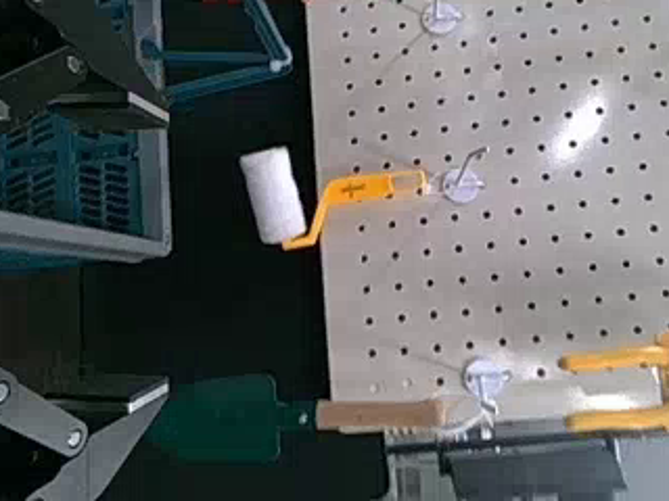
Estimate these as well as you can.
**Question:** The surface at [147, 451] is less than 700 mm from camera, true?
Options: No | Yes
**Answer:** Yes

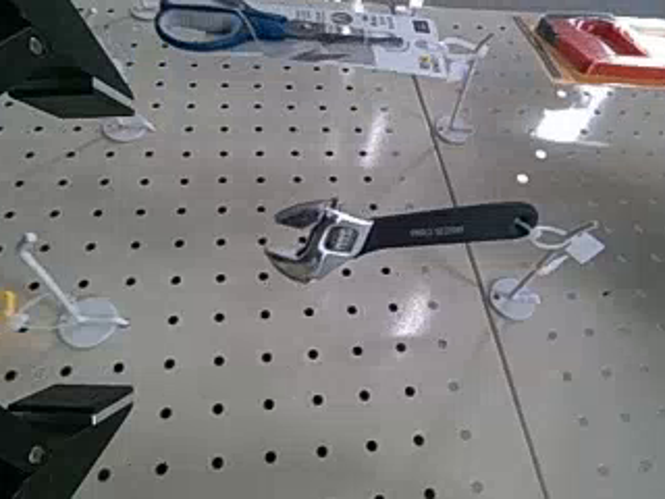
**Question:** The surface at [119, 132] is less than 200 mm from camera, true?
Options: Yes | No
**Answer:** No

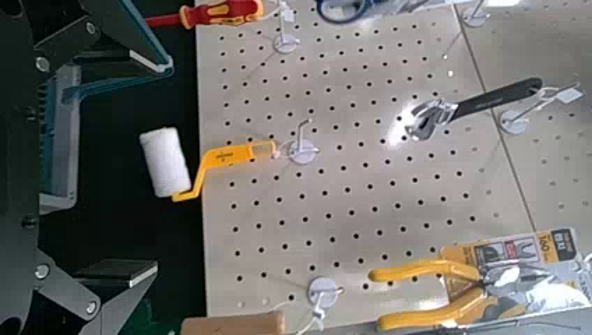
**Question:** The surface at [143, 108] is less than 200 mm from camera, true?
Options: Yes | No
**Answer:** No

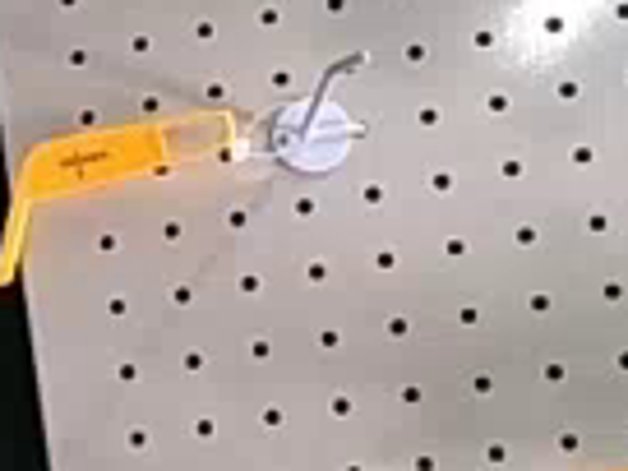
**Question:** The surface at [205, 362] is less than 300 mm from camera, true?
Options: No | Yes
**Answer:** No

